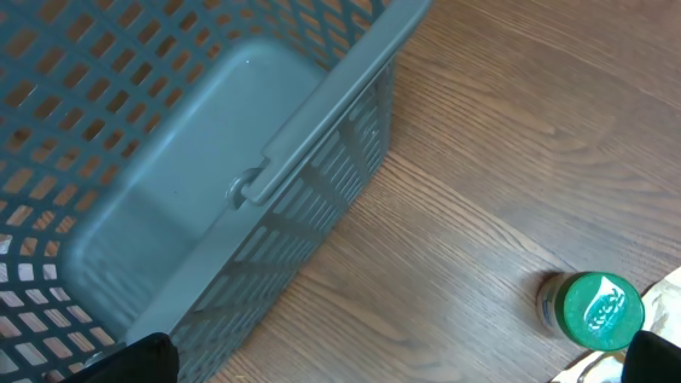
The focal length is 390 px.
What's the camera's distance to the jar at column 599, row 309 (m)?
Depth: 0.320 meters.
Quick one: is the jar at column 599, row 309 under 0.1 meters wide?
Yes.
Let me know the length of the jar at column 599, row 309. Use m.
I'd put the jar at column 599, row 309 at 0.091 meters.
